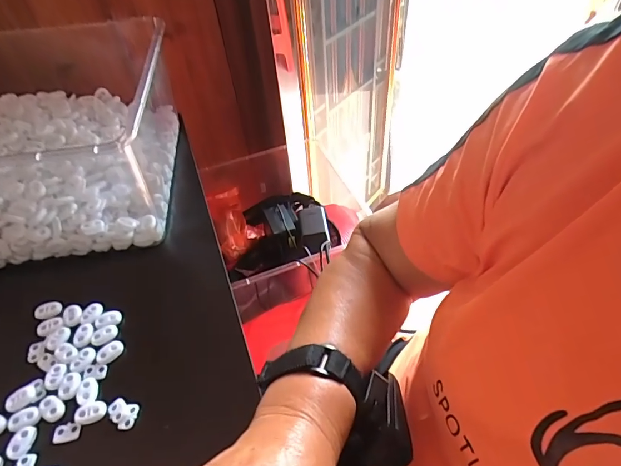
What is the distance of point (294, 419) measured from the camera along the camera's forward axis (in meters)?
0.23

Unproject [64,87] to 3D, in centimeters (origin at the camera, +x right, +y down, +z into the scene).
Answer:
(-37.6, -22.4, 63.4)

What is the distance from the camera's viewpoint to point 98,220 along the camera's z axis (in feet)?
1.42

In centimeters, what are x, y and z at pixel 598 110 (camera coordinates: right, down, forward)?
(13.5, -5.7, 17.8)

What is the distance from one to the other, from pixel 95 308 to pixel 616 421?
0.41 metres

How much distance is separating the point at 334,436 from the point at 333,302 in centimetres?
10.6

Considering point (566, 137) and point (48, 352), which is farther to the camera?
point (48, 352)

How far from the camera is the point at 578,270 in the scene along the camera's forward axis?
17.8 cm

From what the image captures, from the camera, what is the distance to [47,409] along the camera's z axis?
1.084ft

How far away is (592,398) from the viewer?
0.17 meters

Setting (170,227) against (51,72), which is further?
(51,72)

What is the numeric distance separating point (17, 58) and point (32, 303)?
0.38 metres

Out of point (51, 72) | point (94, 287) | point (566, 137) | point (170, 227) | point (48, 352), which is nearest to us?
point (566, 137)

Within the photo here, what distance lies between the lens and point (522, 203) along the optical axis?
0.680 ft

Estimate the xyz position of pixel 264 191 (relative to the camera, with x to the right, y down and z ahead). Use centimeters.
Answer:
(-10.3, -9.6, 92.3)

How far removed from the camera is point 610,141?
171mm

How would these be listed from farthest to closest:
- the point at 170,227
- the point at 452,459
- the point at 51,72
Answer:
the point at 51,72, the point at 170,227, the point at 452,459

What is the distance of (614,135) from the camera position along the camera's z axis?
17.0 centimetres

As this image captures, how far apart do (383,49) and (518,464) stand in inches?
37.83

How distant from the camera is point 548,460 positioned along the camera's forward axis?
0.570 ft

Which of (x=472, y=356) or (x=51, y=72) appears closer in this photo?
(x=472, y=356)

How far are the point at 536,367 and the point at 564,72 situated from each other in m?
0.15

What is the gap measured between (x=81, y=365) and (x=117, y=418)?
0.208ft
